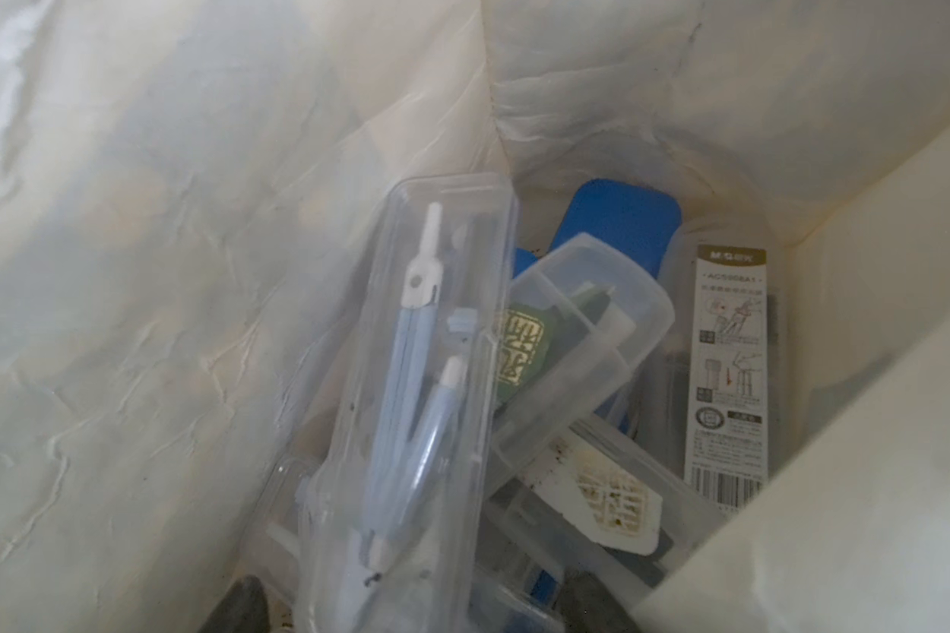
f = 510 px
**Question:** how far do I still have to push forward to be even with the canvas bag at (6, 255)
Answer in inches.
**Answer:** 0.6 in ahead.

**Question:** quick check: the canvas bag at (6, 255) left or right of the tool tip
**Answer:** Left for the canvas bag at (6, 255).

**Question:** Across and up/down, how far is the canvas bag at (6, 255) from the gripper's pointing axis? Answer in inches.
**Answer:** It's 2.6 in to the left and 2.3 in up in the gripper's frame.

